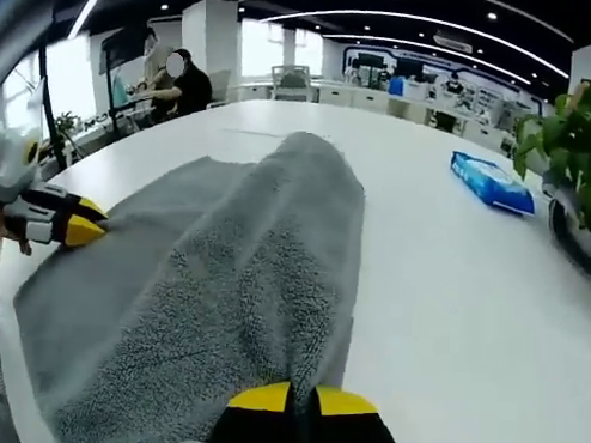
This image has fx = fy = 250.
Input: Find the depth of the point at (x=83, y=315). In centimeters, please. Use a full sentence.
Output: The camera is separated from the point at (x=83, y=315) by 12.5 centimeters.
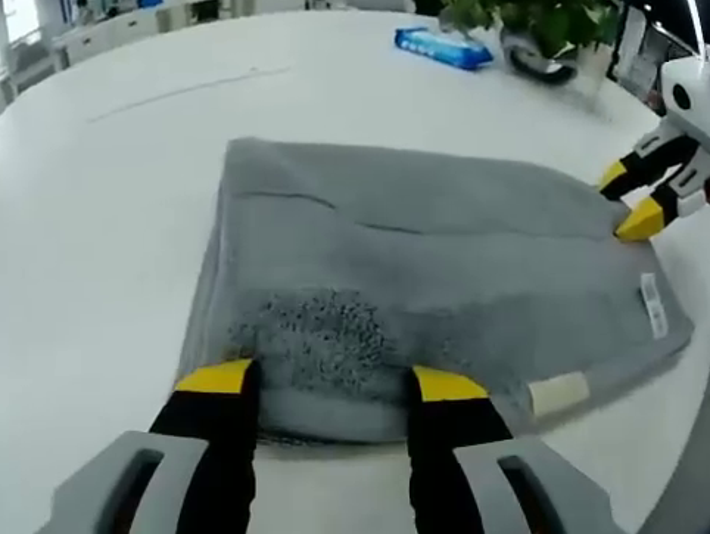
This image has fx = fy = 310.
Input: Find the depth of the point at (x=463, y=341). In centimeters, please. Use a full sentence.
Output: The camera is separated from the point at (x=463, y=341) by 12.7 centimeters.
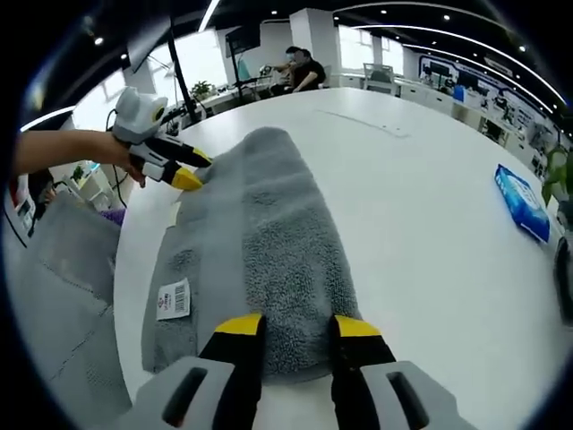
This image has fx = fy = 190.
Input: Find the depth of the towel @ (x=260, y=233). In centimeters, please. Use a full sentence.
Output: The camera is separated from the towel @ (x=260, y=233) by 15.2 centimeters.
